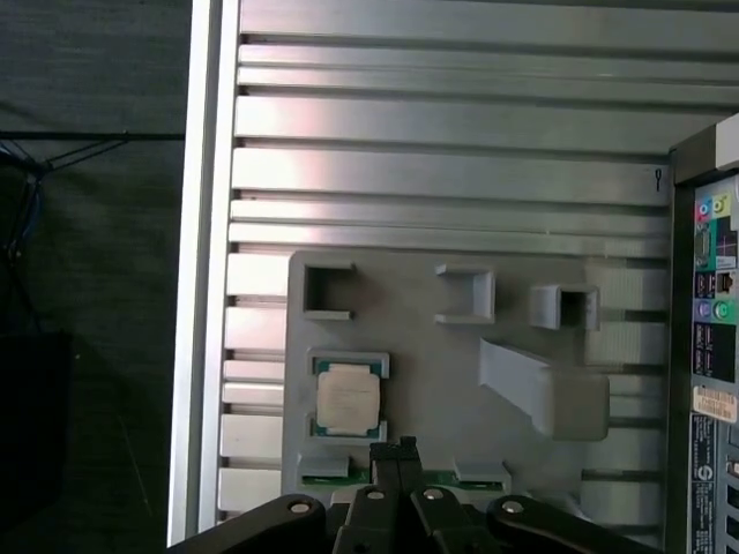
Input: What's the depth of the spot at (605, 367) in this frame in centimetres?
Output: 34.0
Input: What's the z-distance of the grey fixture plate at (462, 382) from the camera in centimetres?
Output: 33.3
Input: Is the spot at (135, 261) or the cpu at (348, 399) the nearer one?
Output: cpu at (348, 399)
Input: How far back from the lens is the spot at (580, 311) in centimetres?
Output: 30.8
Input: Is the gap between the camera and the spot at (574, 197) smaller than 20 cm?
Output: no
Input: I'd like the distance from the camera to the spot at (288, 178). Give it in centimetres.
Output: 34.4
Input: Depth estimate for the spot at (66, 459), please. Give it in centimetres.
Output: 117.1
